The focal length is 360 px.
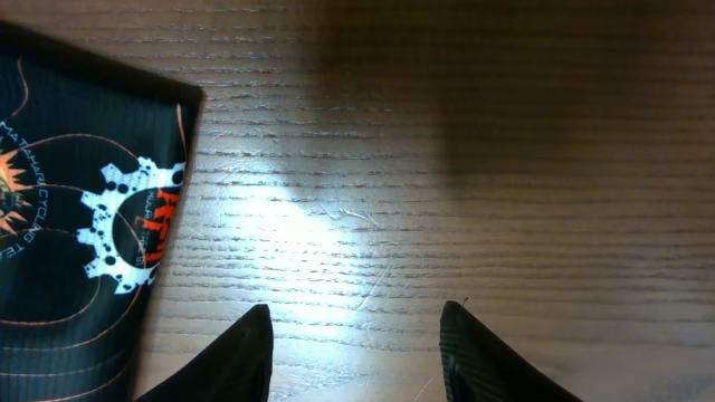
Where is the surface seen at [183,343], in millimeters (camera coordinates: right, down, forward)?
(-70, 59, 148)

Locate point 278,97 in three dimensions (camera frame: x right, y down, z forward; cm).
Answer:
(-2.3, -3.1, 11.0)

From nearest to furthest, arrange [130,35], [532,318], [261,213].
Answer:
[130,35], [261,213], [532,318]

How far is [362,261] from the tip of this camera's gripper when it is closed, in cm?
4.1

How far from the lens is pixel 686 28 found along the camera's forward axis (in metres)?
0.103

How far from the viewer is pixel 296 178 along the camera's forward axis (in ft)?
0.393

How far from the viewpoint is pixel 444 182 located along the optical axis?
121mm

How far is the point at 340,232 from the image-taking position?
0.128 m

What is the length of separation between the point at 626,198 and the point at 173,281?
0.545 feet

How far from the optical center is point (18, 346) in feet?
0.398

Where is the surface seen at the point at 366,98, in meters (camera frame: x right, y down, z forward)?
(0.004, -0.030, 0.110)

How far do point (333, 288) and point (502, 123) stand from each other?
8.3 centimetres

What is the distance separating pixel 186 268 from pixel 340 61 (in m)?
0.092

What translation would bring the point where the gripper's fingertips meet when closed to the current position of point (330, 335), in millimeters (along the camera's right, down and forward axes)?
(-10, 21, 53)

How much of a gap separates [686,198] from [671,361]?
8.1 cm

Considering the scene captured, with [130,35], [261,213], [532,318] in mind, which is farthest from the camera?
[532,318]

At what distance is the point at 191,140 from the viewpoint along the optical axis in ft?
0.373

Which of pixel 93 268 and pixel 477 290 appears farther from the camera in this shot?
pixel 477 290

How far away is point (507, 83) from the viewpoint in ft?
0.355

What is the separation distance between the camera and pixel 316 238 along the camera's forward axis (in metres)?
0.129

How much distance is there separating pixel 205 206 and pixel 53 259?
4.9cm

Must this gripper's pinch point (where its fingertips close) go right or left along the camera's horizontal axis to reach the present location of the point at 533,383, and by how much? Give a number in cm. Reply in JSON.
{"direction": "right", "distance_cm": 3.0}

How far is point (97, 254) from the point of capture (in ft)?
0.377

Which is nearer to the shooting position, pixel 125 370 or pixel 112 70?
pixel 112 70

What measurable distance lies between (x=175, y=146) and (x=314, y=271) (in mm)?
64

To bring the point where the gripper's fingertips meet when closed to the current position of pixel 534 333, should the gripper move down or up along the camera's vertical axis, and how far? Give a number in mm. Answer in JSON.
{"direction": "down", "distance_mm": 21}

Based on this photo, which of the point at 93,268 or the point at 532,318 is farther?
the point at 532,318
